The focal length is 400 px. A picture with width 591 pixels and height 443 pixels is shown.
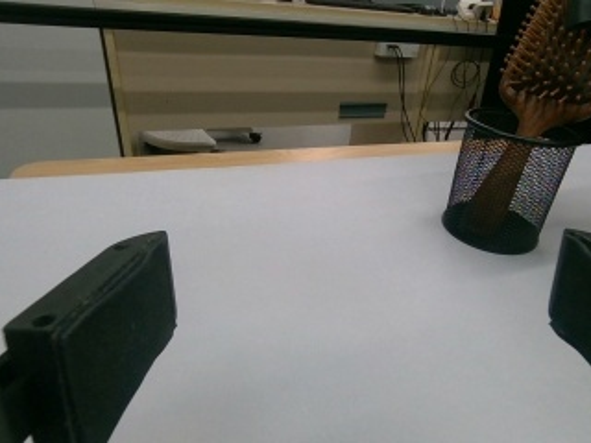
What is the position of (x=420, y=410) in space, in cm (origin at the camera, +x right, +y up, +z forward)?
(6.1, -9.3, 19.2)

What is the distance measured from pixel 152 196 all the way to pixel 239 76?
45.05 inches

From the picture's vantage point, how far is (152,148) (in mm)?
1980

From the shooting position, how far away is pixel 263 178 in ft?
1.38

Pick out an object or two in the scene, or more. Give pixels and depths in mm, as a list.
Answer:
- handle (503, 174): 292 mm

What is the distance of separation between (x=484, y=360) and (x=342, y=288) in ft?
0.32

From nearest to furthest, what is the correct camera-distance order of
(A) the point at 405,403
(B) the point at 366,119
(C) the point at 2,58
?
(A) the point at 405,403 < (C) the point at 2,58 < (B) the point at 366,119

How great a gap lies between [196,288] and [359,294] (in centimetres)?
10.7

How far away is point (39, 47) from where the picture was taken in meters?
1.15

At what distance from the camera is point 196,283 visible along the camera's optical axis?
26.9 cm

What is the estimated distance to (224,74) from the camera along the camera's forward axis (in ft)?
4.54

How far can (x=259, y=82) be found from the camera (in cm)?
143.8

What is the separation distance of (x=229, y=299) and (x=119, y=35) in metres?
1.25

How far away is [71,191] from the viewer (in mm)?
369

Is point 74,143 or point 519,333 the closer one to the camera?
point 519,333

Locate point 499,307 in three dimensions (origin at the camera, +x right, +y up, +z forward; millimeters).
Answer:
(137, -58, 260)

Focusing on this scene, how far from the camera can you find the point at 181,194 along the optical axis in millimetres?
376

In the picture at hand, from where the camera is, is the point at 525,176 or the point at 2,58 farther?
the point at 2,58
